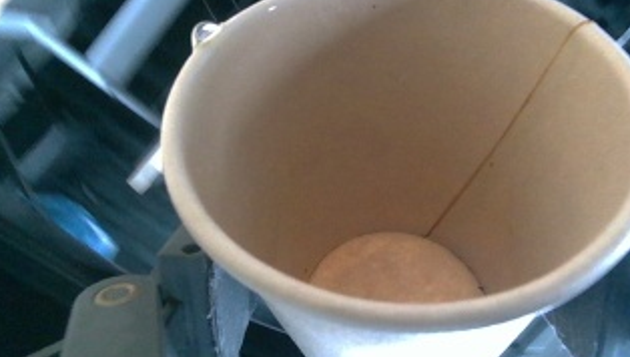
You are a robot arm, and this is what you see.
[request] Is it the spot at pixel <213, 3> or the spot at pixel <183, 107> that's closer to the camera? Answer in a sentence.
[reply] From the camera's viewpoint, the closer of the spot at pixel <213, 3> and the spot at pixel <183, 107> is the spot at pixel <183, 107>.
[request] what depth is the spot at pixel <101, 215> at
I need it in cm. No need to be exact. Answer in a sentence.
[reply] From where the picture was taken, the spot at pixel <101, 215> is about 204 centimeters away.
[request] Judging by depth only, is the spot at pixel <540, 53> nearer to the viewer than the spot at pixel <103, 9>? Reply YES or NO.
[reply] YES
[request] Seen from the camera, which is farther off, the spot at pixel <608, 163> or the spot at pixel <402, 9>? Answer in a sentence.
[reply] As for the spot at pixel <608, 163> and the spot at pixel <402, 9>, the farther away is the spot at pixel <402, 9>.
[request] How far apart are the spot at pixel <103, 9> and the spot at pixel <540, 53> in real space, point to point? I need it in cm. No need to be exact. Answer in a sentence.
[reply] The estimated distance from the spot at pixel <540, 53> to the spot at pixel <103, 9> is 216 centimeters.
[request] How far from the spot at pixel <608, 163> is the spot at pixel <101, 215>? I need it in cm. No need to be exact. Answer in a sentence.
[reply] Between the spot at pixel <101, 215> and the spot at pixel <608, 163>, the distance is 222 centimeters.
